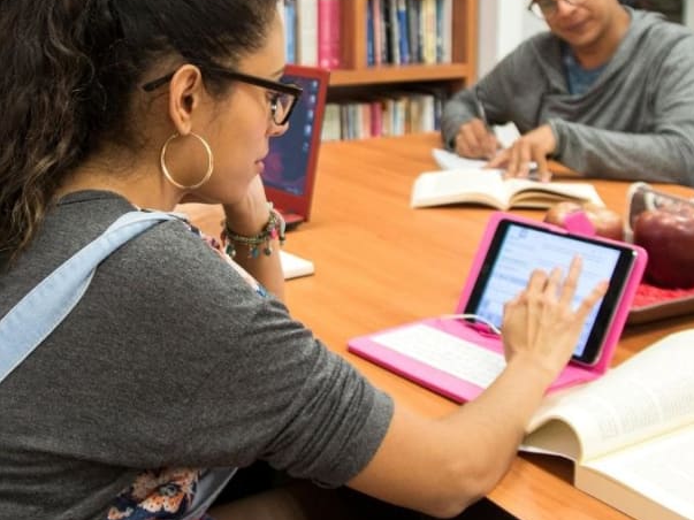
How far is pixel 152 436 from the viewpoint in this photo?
3.23ft

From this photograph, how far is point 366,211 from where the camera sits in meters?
2.34

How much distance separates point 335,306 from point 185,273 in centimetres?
76

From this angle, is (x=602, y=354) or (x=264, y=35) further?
(x=602, y=354)

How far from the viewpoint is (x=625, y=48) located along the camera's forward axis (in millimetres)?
2845

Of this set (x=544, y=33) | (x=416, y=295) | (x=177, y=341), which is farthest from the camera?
(x=544, y=33)

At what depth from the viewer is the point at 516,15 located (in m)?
4.27

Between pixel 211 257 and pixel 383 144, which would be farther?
pixel 383 144

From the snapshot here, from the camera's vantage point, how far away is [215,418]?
0.99 meters

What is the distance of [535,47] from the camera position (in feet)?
10.1

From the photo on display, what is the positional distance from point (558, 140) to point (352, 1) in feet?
5.52

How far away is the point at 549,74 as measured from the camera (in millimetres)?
3039

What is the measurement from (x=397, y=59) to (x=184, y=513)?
10.9ft

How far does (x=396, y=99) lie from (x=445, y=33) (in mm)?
312

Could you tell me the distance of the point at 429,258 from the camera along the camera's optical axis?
1973mm

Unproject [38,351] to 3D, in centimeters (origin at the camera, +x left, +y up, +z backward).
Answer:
(26, -8, -97)

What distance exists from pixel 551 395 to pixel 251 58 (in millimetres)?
514

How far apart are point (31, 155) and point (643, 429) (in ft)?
2.17

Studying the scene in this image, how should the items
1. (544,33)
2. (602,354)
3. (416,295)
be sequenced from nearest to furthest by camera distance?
1. (602,354)
2. (416,295)
3. (544,33)

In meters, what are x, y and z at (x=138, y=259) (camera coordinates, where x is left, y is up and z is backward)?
(0.18, 0.00, -0.97)

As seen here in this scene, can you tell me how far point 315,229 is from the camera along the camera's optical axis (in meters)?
2.19

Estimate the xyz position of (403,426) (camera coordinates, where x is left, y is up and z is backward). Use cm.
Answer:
(-5, -16, -109)

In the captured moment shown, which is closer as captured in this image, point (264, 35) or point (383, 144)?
point (264, 35)
